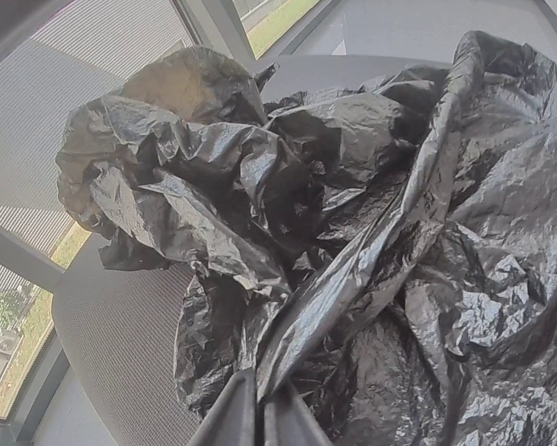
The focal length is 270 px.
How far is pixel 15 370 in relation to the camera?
0.528 m

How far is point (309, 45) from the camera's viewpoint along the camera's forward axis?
1.078 meters

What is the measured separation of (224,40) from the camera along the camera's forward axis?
0.823 metres

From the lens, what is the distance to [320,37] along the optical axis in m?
1.095

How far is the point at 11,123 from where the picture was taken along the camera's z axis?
16.76 inches

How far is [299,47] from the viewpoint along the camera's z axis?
1.094m

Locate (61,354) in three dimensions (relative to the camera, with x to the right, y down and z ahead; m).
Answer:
(-0.636, 0.392, 0.597)

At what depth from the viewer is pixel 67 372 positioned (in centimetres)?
61.0

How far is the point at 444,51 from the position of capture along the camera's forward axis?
0.846m

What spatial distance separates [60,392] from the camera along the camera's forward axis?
586 millimetres
